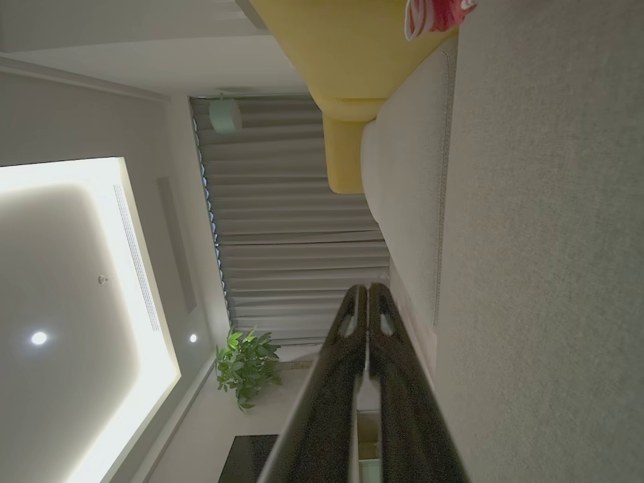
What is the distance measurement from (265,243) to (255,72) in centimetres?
194.4

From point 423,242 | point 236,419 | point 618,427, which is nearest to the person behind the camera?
point 618,427

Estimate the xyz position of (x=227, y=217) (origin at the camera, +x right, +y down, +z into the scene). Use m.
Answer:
(-1.066, -0.262, 3.965)

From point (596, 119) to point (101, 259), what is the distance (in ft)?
10.226

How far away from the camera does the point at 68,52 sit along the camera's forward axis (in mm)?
1870

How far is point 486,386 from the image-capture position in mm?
240

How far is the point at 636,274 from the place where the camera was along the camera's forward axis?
0.111 metres

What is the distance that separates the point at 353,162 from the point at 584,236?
113.19 inches

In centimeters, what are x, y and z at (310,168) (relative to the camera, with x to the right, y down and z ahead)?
(-11.1, -80.1, 375.3)

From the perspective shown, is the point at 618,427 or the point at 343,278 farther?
the point at 343,278

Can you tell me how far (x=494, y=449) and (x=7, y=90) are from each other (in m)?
2.823

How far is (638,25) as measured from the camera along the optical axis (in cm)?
11.0

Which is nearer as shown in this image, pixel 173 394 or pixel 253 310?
pixel 173 394

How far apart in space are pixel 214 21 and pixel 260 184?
221.6 centimetres

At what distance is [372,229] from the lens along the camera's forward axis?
3835mm

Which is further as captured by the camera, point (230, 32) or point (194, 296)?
point (194, 296)

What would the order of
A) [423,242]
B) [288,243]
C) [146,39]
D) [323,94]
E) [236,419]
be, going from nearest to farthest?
1. [423,242]
2. [323,94]
3. [146,39]
4. [236,419]
5. [288,243]

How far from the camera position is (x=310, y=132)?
3663mm

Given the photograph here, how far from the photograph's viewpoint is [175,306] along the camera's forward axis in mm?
3648

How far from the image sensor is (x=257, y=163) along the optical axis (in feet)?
12.408

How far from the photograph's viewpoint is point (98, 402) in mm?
2536

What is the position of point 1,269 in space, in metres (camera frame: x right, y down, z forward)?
(-1.613, 0.143, 1.799)

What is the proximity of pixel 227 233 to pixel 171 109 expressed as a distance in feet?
4.513
